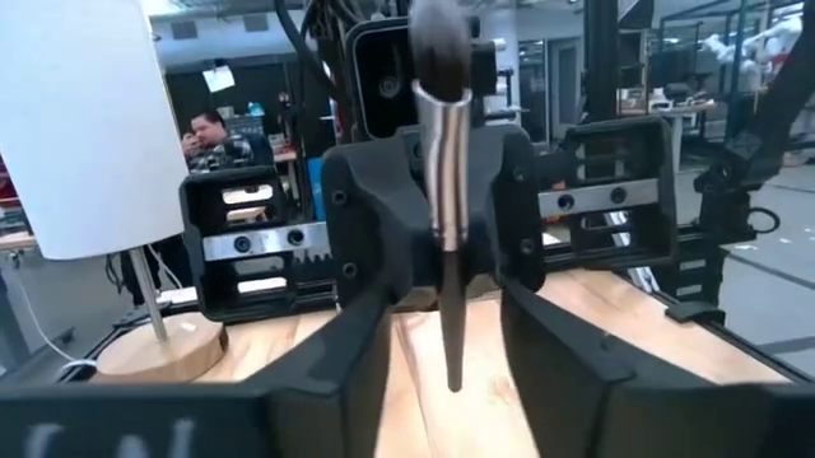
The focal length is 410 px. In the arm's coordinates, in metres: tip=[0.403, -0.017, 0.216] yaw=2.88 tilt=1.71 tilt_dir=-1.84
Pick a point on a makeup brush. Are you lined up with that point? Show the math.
Makeup brush: pixel (445, 191)
Going straight down, the gripper lands: below the image
Error right in the image ≈ 0.000 m
Error up in the image ≈ -0.016 m (as if seen from straight overhead; perspective puts the point's pixel above the landing spot)
Image right, in the arm's axes = (cos(yaw), sin(yaw)) = (cos(2.88), sin(2.88)) = (-0.966, 0.259)
Image up, in the arm's axes = (-sin(yaw), cos(yaw)) = (-0.259, -0.966)
Move = error right * image right + error up * image up = 0.000 * (-0.966, 0.259) + (-0.016) * (-0.259, -0.966) = (0.004, 0.015) m
Goal = tip + move = (0.403, -0.017) + (0.004, 0.015) = (0.407, -0.002) m
Length of the move = sqrt(0.004^2 + 0.015^2) = 0.016 m
Lined up (within 0.02 m)? 0.016 < 0.02, so yes
